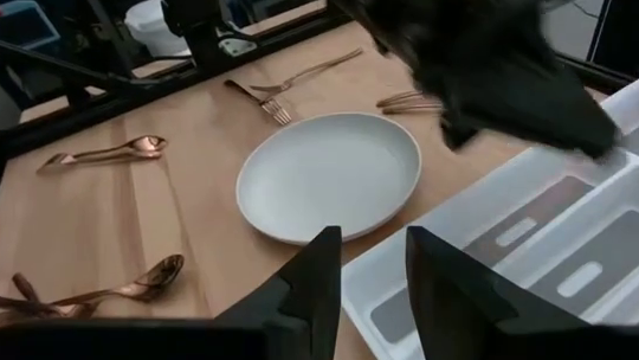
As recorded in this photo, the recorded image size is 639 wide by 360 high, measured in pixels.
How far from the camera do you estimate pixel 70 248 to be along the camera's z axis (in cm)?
43.9

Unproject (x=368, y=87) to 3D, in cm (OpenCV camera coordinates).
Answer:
(7.2, -13.5, 54.9)

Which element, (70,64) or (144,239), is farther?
(70,64)

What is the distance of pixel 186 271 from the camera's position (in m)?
0.376

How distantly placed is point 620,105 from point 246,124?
17.39 inches

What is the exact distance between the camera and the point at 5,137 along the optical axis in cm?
62.5

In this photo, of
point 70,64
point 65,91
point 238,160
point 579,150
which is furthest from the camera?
point 65,91

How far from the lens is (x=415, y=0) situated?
17.2 cm

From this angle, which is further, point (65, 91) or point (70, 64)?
point (65, 91)

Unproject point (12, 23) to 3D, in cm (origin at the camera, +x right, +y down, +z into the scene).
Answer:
(-166.3, -85.2, 212.6)

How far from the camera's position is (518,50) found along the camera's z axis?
0.577ft

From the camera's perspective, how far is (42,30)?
220.7cm

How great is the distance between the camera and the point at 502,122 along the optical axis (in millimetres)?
180

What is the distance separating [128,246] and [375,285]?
0.278m

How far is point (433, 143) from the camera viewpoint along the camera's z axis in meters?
0.429

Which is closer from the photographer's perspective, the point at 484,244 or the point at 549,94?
the point at 549,94

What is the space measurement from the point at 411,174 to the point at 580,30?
2345 millimetres

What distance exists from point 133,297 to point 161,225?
89mm

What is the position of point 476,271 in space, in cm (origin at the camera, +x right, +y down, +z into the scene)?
(3.1, 1.8, 7.5)

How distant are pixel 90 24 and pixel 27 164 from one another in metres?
2.203

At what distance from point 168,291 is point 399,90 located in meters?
0.375

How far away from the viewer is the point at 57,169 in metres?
0.571

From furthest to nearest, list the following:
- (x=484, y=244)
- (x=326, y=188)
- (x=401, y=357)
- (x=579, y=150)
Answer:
(x=326, y=188)
(x=484, y=244)
(x=401, y=357)
(x=579, y=150)
